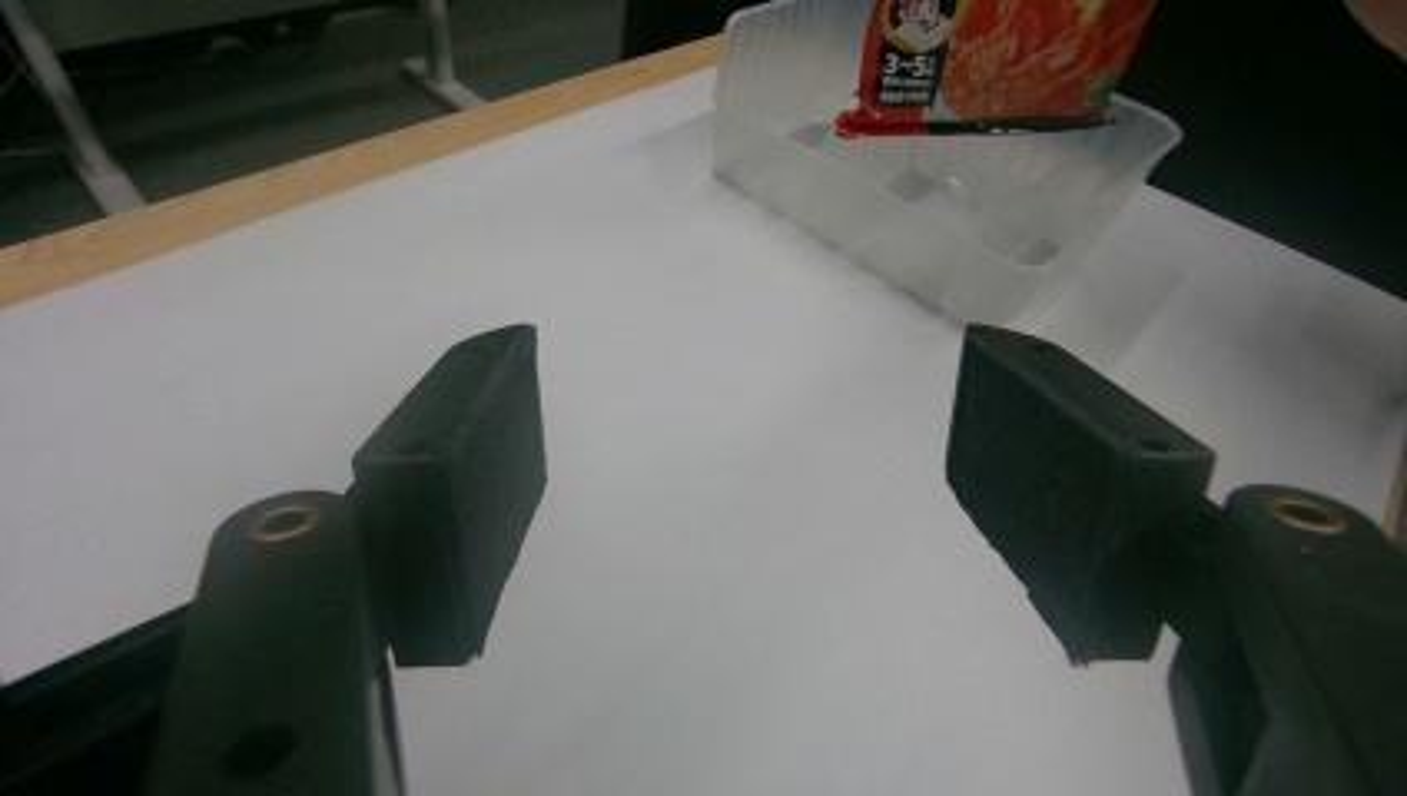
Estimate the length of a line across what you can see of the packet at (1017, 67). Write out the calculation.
Real span ≈ 13.2 cm
Edge pixels: (861, 67), (1123, 67)
Apparent span = 1123 - 861 = 262 px
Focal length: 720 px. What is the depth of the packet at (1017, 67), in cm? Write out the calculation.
Distance = focal length × real span / apparent span = 720 × 13.2 / 262 = 36.3 cm
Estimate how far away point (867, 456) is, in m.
0.325
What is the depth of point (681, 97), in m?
0.545
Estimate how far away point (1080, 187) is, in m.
0.429
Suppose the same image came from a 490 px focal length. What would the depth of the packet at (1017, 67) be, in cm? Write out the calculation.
Distance = focal length × real span / apparent span = 490 × 13.2 / 262 = 24.7 cm
